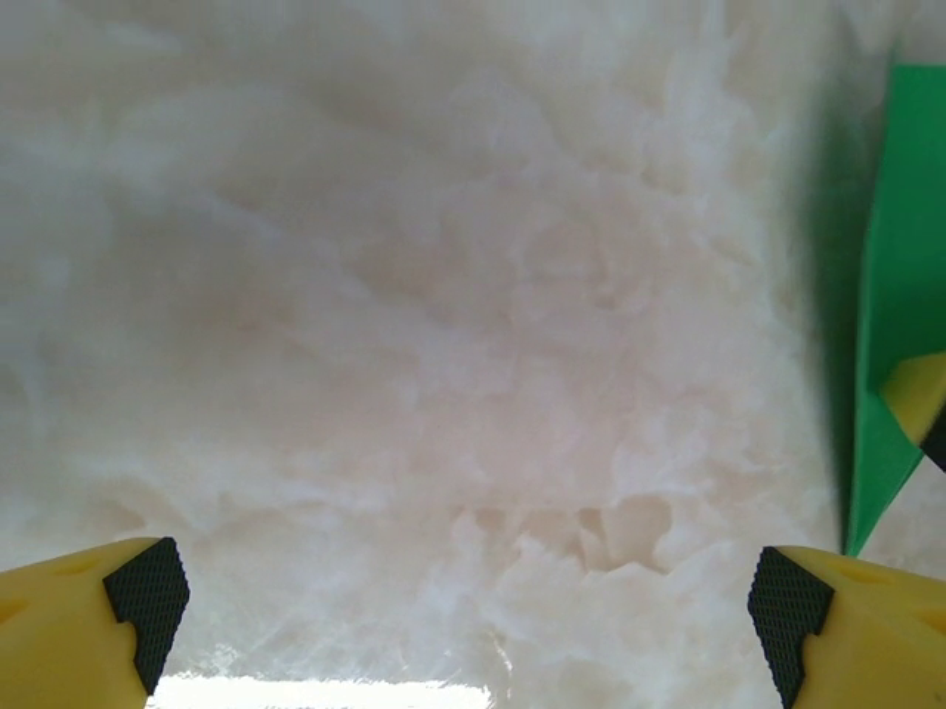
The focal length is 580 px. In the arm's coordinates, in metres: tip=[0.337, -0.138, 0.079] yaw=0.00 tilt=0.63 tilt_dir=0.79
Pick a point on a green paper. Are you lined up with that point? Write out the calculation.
Green paper: at (905, 250)
Where the gripper would land if it went straight down: (352, 483)
Error right in the picture: about 0.220 m
Error up in the picture: about 0.076 m
Picture right, in the arm's axes = (cos(yaw), sin(yaw)) = (cos(0.00), sin(0.00)) = (1.000, 0.000)
Picture up, in the arm's axes = (-sin(yaw), cos(yaw)) = (0.000, 1.000)
Move = error right * picture right + error up * picture up = 0.220 * (1.000, 0.000) + 0.076 * (0.000, 1.000) = (0.220, 0.076) m
New position = tip + move = (0.337, -0.138) + (0.220, 0.076) = (0.557, -0.062) m
Distance to move = sqrt(0.220^2 + 0.076^2) = 0.233 m
Lined up (within 0.02 m)? 0.233 >= 0.02, so no
